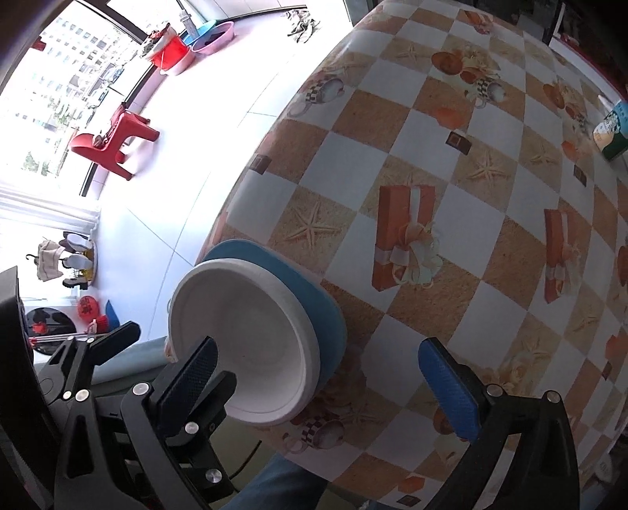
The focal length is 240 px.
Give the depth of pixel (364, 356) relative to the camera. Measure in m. 0.207 meters
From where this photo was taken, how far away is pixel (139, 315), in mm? 1236 millimeters
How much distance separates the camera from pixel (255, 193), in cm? 24.9 centimeters
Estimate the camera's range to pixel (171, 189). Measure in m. 1.212 meters
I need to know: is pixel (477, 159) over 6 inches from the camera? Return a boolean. true
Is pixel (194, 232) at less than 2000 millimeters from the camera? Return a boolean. true
